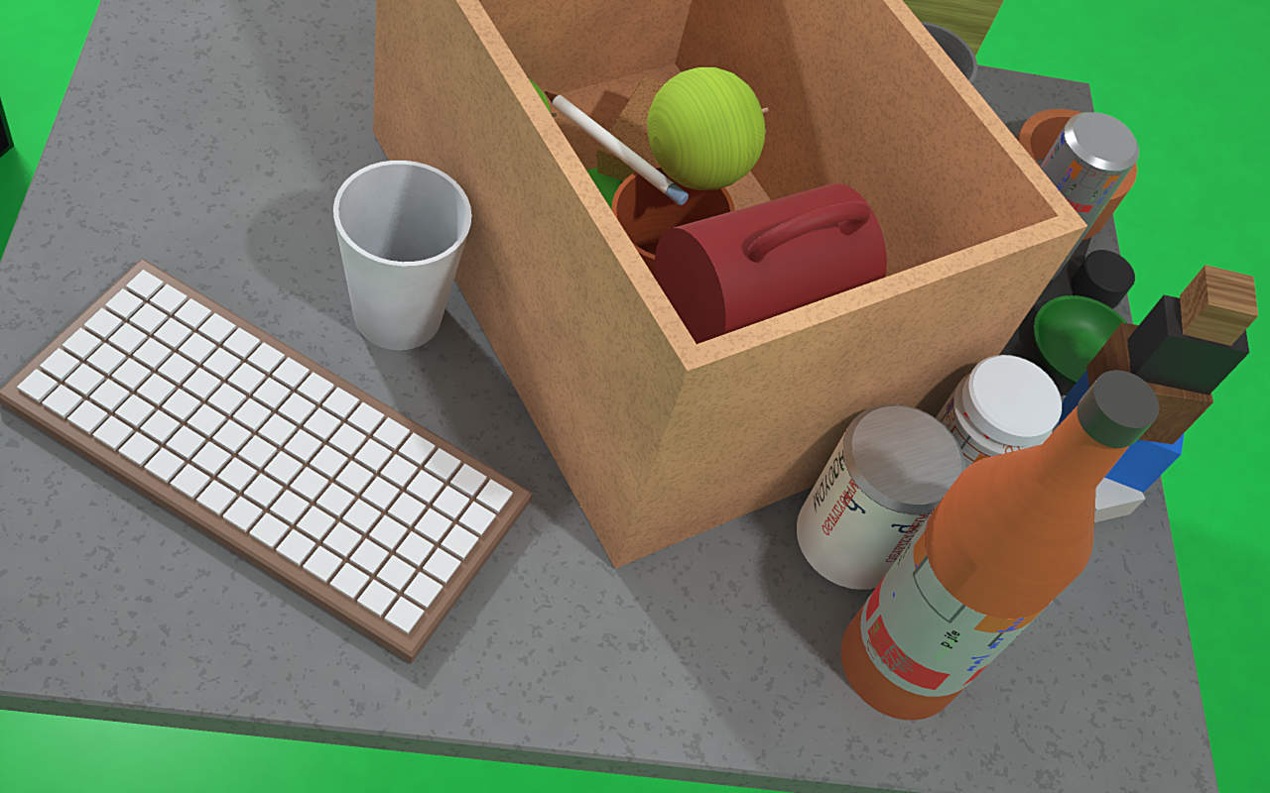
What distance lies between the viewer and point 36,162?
206.4cm

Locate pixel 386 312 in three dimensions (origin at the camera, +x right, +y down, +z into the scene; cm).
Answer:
(-15.6, -5.2, 87.4)

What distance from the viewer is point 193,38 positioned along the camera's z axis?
1.04m

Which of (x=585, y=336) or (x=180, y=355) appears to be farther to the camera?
(x=180, y=355)

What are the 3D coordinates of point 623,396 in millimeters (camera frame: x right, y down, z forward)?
(-6, 0, 756)

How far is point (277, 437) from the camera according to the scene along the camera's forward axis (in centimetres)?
84.9

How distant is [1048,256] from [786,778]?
1.094ft

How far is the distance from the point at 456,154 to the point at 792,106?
250mm

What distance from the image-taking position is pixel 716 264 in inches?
30.04

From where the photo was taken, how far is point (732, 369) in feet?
2.29

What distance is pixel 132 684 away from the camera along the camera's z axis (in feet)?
2.53

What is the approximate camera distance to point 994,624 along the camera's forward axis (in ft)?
2.36

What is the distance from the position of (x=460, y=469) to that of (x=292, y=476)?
0.330ft

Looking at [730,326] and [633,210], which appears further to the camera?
[633,210]

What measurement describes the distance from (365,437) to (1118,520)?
0.50 metres

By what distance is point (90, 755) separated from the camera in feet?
5.32

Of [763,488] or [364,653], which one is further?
[763,488]
